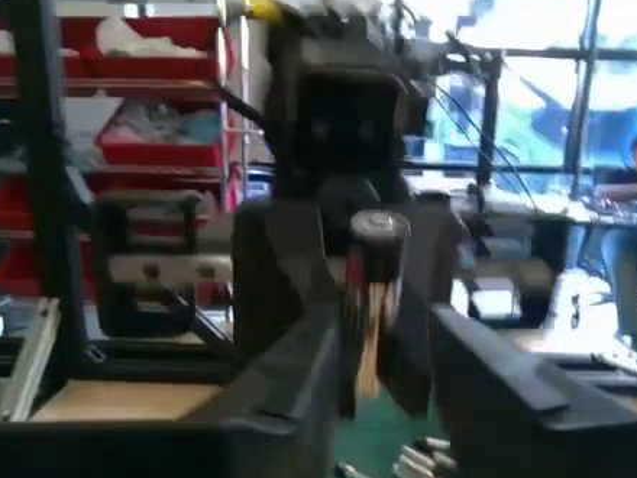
Tell me if the battery at pixel (374,294) is nearer to the camera than 0.3 metres. Reply YES or NO.
=> YES
How far away does the surface at (64,239) sit from the point where this was shot?
=> about 0.55 metres
Depth of the surface at (77,203) from the viewer?
=> about 0.55 metres
camera to the surface at (26,222) distance pls
=> about 2.23 metres
Quick one: depth of the surface at (532,55)?
=> about 3.13 metres
hey which is further back, the surface at (591,57) or the surface at (170,6)
=> the surface at (591,57)
What's the depth to the surface at (187,74)?
=> about 2.08 metres
I'm wondering how far the battery at pixel (374,294) is from the surface at (591,57).
=> about 3.71 metres
